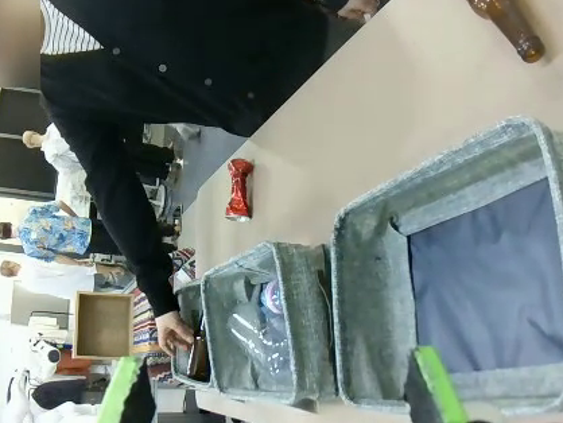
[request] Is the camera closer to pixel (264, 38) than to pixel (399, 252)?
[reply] No
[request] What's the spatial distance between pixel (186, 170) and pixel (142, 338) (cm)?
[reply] 234.8 cm
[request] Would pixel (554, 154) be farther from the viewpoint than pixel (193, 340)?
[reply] No
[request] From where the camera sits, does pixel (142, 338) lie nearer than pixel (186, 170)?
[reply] Yes
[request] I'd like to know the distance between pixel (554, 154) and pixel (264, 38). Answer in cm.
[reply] 71.2 cm
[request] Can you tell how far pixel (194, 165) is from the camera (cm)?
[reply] 424.1 cm
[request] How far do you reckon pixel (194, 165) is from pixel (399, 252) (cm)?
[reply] 382.9 cm
